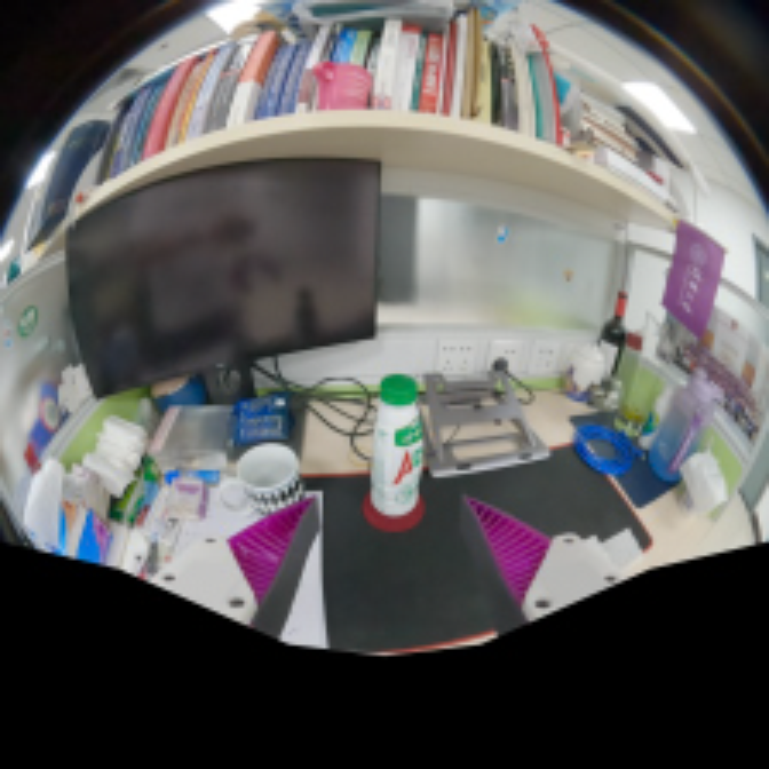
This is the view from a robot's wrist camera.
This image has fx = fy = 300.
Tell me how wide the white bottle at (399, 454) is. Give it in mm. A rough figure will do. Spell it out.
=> Fifty millimetres
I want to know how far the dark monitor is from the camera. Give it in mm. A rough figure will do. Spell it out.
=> Three hundred seventy-nine millimetres
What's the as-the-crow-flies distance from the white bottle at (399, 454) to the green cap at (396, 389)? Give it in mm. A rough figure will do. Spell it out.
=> Seventy-five millimetres
